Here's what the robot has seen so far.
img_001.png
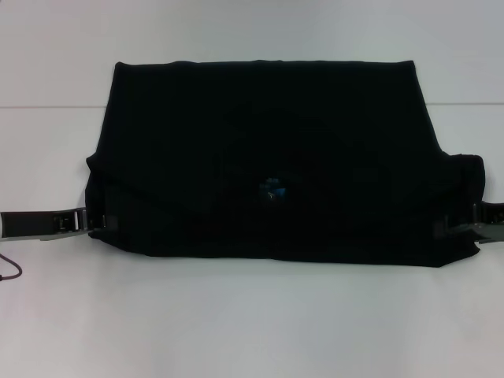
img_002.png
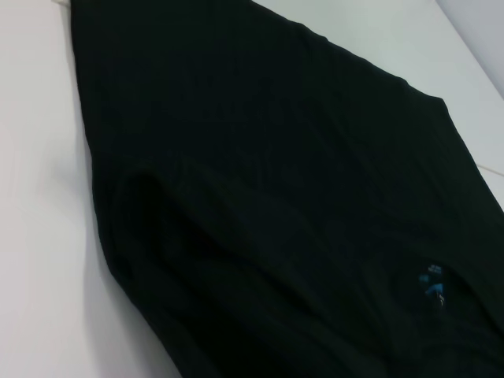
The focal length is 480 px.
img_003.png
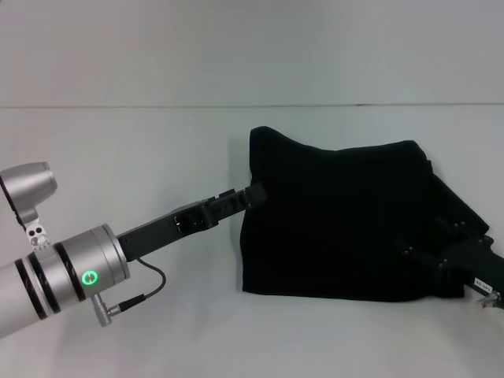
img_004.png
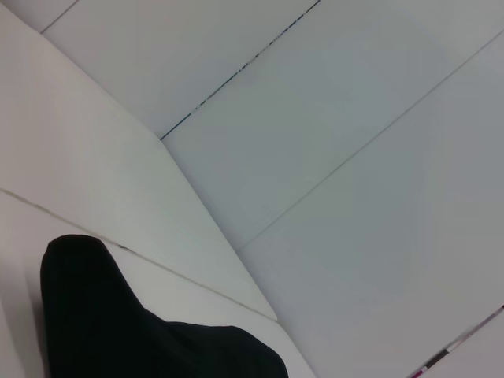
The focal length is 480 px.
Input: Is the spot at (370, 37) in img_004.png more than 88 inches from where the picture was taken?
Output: no
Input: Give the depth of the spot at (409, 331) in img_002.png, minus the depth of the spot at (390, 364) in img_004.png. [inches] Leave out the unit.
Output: -17.3
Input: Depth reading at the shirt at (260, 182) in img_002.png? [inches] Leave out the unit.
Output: 12.3
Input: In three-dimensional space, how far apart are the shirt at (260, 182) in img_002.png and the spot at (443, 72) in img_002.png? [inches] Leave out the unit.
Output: 22.6
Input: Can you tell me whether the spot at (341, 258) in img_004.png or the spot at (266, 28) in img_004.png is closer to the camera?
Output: spot at (341, 258) in img_004.png
